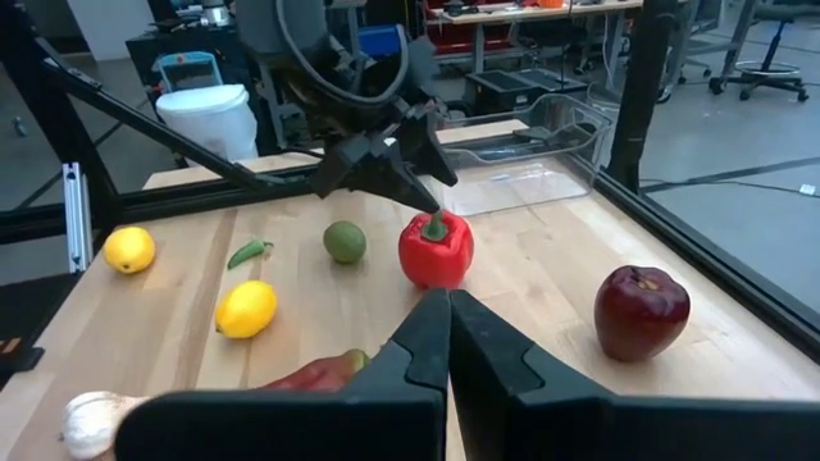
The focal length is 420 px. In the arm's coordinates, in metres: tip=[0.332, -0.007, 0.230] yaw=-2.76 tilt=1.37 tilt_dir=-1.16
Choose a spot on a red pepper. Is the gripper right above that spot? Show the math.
Red pepper: at (437, 245)
Where the gripper would land: below the image
Gap right in the image ≈ -0.009 m
Gap up in the image ≈ 0.270 m
Image right, in the arm's axes = (cos(yaw), sin(yaw)) = (cos(-2.76), sin(-2.76)) = (-0.928, -0.372)
Image up, in the arm's axes = (-sin(yaw), cos(yaw)) = (0.372, -0.928)
Move = gap right × image right + gap up × image up = -0.009 × (-0.928, -0.372) + 0.270 × (0.372, -0.928) = (0.109, -0.247) m
New position = tip + move = (0.332, -0.007) + (0.109, -0.247) = (0.441, -0.254) m
Length of the move = √(0.109² + (-0.247)²) = 0.270 m
Lined up (within 0.02 m)? 0.270 ≥ 0.02, so no
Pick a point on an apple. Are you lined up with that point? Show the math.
Apple: at (642, 300)
Where the gripper would land: below the image
Gap right in the image ≈ 0.150 m
Gap up in the image ≈ 0.169 m
Image right, in the arm's axes = (cos(yaw), sin(yaw)) = (cos(-2.76), sin(-2.76)) = (-0.928, -0.372)
Image up, in the arm's axes = (-sin(yaw), cos(yaw)) = (0.372, -0.928)
Move = gap right × image right + gap up × image up = 0.150 × (-0.928, -0.372) + 0.169 × (0.372, -0.928) = (-0.076, -0.213) m
New position = tip + move = (0.332, -0.007) + (-0.076, -0.213) = (0.256, -0.220) m
Length of the move = √((-0.076)² + (-0.213)²) = 0.226 m
Lined up (within 0.02 m)? 0.226 ≥ 0.02, so no
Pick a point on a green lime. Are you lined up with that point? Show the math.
Green lime: at (346, 242)
Where the gripper would land: below the image
Gap right in the image ≈ -0.118 m
Gap up in the image ≈ 0.332 m
Image right, in the arm's axes = (cos(yaw), sin(yaw)) = (cos(-2.76), sin(-2.76)) = (-0.928, -0.372)
Image up, in the arm's axes = (-sin(yaw), cos(yaw)) = (0.372, -0.928)
Move = gap right × image right + gap up × image up = -0.118 × (-0.928, -0.372) + 0.332 × (0.372, -0.928) = (0.233, -0.264) m
New position = tip + move = (0.332, -0.007) + (0.233, -0.264) = (0.565, -0.271) m
Length of the move = √(0.233² + (-0.264)²) = 0.352 m
Lined up (within 0.02 m)? 0.352 ≥ 0.02, so no
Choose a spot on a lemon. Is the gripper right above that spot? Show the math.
Lemon: at (246, 309)
Where the gripper would land: below the image
Gap right in the image ≈ -0.198 m
Gap up in the image ≈ 0.217 m
Image right, in the arm's axes = (cos(yaw), sin(yaw)) = (cos(-2.76), sin(-2.76)) = (-0.928, -0.372)
Image up, in the arm's axes = (-sin(yaw), cos(yaw)) = (0.372, -0.928)
Move = gap right × image right + gap up × image up = -0.198 × (-0.928, -0.372) + 0.217 × (0.372, -0.928) = (0.264, -0.128) m
New position = tip + move = (0.332, -0.007) + (0.264, -0.128) = (0.596, -0.135) m
Length of the move = √(0.264² + (-0.128)²) = 0.293 m
Lined up (within 0.02 m)? 0.293 ≥ 0.02, so no
